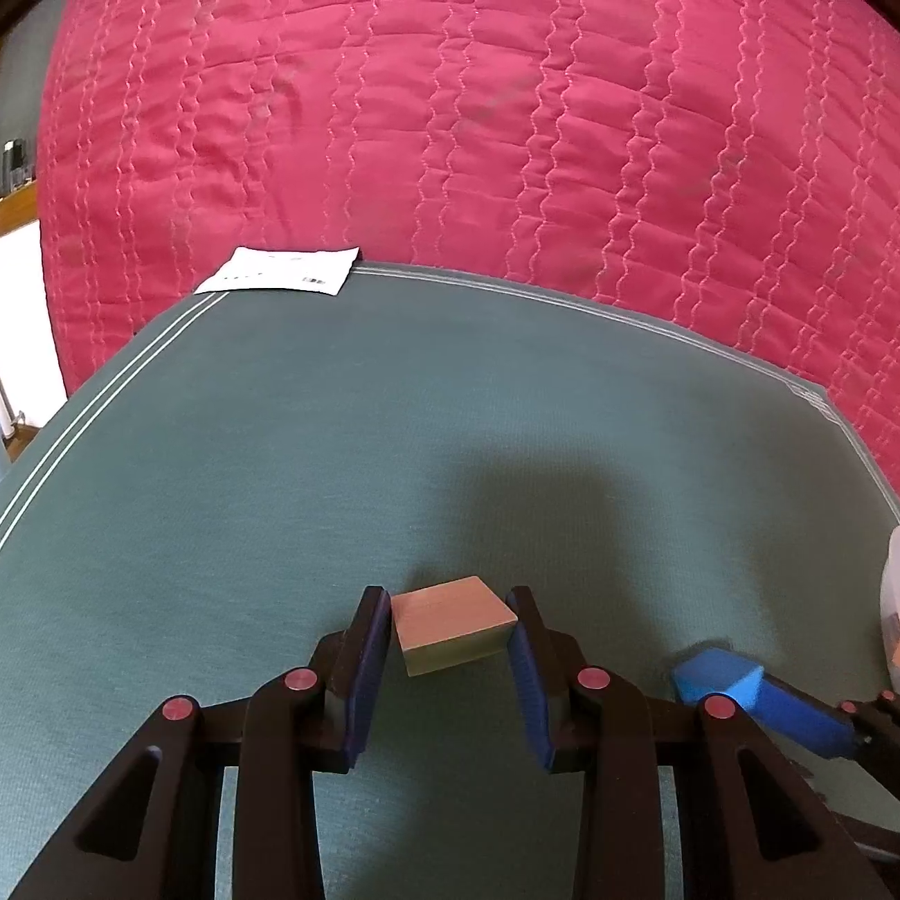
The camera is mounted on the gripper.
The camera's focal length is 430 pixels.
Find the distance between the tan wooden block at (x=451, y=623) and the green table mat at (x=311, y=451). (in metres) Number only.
0.129
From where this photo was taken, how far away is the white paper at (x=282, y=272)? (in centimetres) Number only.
35.2
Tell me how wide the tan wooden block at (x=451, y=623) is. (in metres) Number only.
0.032
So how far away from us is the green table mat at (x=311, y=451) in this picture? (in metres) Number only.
0.205
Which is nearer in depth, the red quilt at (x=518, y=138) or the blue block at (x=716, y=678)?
blue block
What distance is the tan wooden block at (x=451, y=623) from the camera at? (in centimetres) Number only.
11.2
